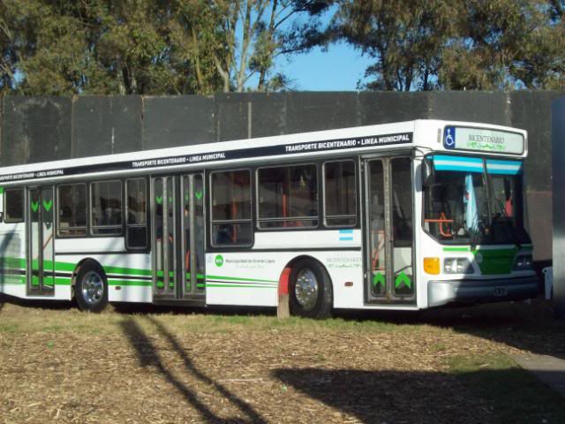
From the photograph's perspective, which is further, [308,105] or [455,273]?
[308,105]

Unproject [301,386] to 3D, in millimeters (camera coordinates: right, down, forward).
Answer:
(175, 1605, 8695)

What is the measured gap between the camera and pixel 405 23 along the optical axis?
1398 inches

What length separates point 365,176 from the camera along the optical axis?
13594mm

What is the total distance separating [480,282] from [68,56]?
97.9 feet

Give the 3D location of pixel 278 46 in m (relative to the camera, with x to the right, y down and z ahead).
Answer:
(-0.17, -6.93, 39.56)

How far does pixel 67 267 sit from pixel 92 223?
108 cm

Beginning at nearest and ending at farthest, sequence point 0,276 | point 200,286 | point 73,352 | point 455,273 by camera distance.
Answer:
point 73,352, point 455,273, point 200,286, point 0,276

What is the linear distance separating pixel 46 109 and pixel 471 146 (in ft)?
43.3

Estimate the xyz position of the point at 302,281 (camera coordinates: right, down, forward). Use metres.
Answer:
(0.30, 1.06, 14.42)

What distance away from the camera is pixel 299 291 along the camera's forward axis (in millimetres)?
14453

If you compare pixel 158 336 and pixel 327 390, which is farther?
pixel 158 336

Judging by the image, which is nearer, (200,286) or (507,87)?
(200,286)

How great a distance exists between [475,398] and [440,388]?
520 millimetres

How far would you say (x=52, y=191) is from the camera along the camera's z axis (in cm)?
1830

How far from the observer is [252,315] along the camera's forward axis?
15695mm

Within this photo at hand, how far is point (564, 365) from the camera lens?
976cm

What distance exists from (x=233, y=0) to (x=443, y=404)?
2945 centimetres

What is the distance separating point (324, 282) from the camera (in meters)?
14.0

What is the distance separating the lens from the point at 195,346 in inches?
440

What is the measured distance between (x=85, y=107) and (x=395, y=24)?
1631 centimetres

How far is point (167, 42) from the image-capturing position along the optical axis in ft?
116

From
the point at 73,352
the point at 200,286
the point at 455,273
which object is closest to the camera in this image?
the point at 73,352
